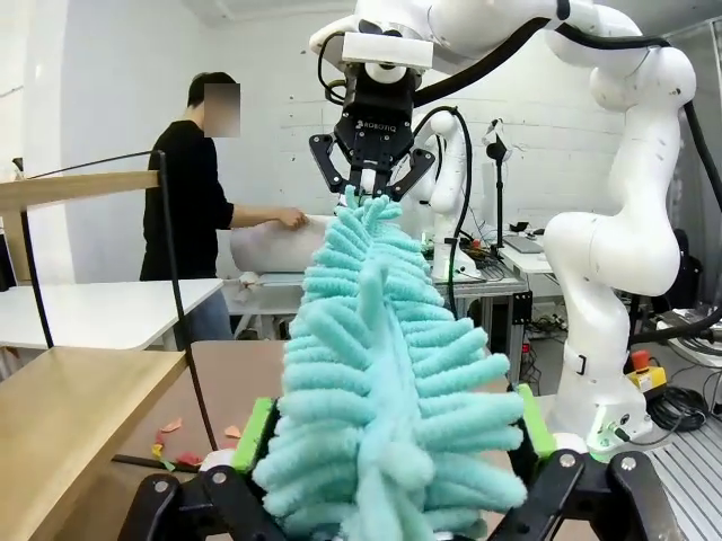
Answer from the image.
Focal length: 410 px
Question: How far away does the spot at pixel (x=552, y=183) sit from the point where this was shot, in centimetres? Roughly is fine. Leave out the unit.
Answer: 317

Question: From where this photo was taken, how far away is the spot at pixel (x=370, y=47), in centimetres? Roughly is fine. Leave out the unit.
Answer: 29

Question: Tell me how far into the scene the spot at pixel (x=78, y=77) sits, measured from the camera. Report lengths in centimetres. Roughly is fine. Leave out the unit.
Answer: 134

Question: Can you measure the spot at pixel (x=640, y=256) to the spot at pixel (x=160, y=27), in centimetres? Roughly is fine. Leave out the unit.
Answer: 288

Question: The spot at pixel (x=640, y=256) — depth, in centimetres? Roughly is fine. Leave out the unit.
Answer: 47

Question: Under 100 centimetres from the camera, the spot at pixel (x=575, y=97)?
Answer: no

